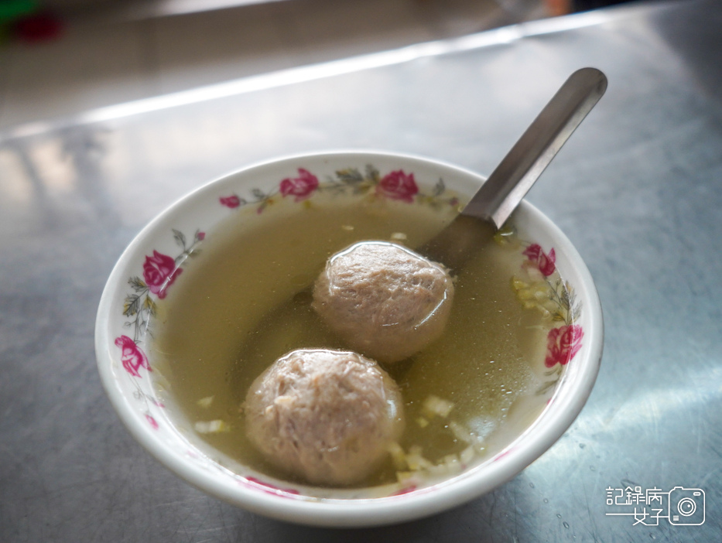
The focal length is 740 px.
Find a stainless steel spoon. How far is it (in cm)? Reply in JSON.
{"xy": [519, 167], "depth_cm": 23.0}
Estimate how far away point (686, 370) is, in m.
0.23
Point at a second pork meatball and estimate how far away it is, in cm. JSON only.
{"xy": [324, 415], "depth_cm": 18.4}
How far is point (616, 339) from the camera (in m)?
0.24
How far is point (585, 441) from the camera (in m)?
0.22
